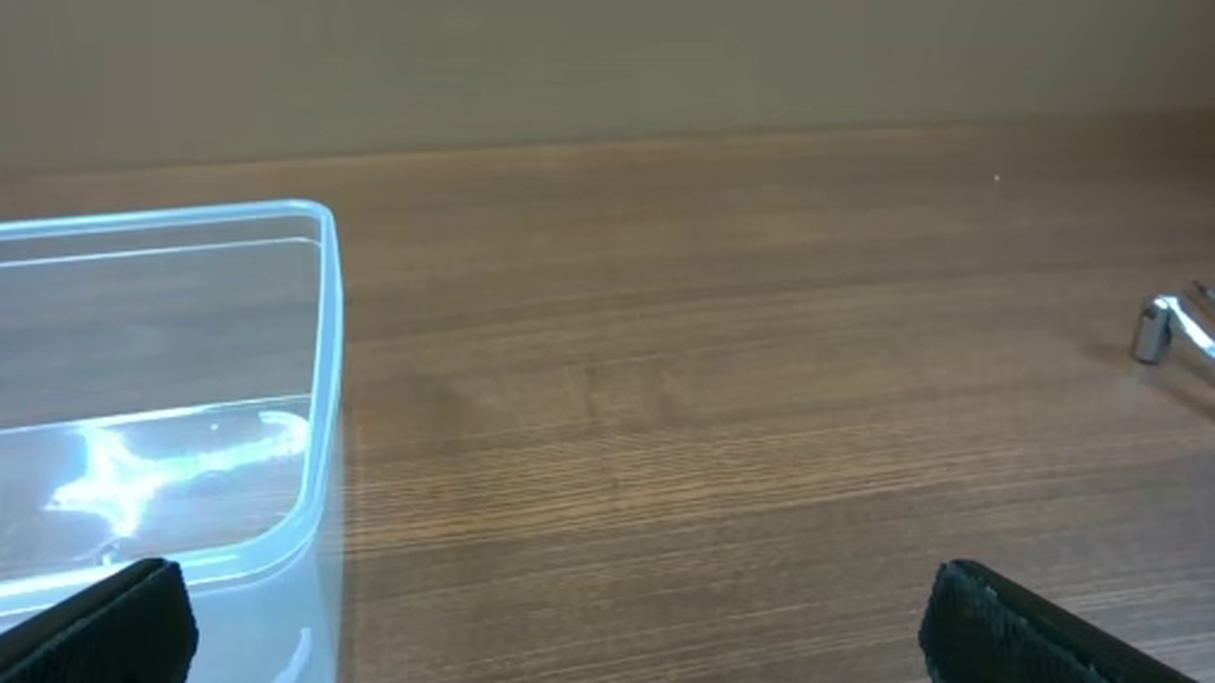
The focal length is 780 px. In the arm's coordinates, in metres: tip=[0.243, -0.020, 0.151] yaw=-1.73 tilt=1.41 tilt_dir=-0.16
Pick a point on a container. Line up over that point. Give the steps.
Container: pixel (70, 384)
Spot straight below the gripper: below the picture
Offset right in the picture ≈ -0.235 m
Offset up in the picture ≈ 0.227 m
Picture right, in the arm's axes = (cos(yaw), sin(yaw)) = (cos(-1.73), sin(-1.73)) = (-0.159, -0.987)
Picture up, in the arm's axes = (-sin(yaw), cos(yaw)) = (0.987, -0.159)
Move = offset right · picture right + offset up · picture up = -0.235 · (-0.159, -0.987) + 0.227 · (0.987, -0.159) = (0.261, 0.196) m
New position = tip + move = (0.243, -0.020) + (0.261, 0.196) = (0.504, 0.176) m
Length of the move = √(0.261² + 0.196²) = 0.326 m
Already lined up (within 0.02 m)? 0.326 ≥ 0.02, so no
